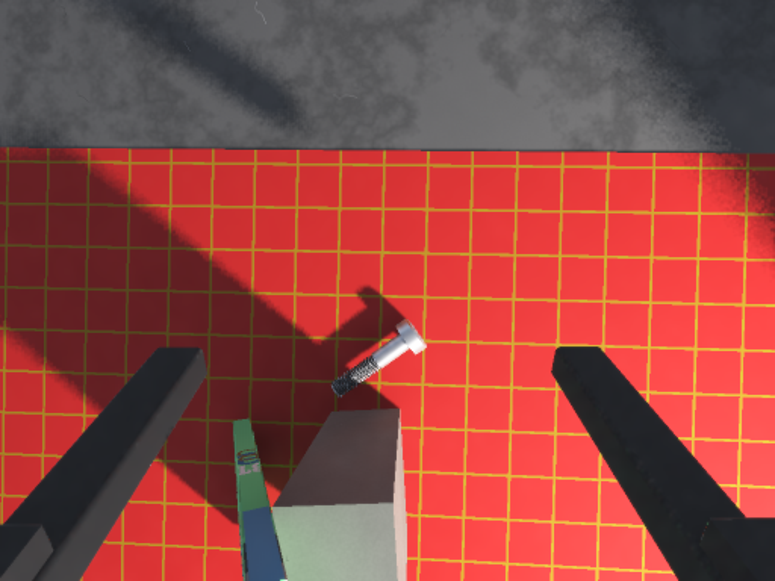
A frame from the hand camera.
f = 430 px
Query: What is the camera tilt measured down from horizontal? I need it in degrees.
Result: ~87 deg
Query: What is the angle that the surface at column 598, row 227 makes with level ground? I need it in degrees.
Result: ~0 deg
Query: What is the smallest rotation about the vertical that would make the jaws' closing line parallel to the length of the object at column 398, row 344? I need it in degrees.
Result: ~36 deg
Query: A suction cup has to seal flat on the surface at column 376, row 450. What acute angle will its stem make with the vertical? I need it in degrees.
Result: ~90 deg
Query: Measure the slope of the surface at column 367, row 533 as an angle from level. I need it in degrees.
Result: ~0 deg
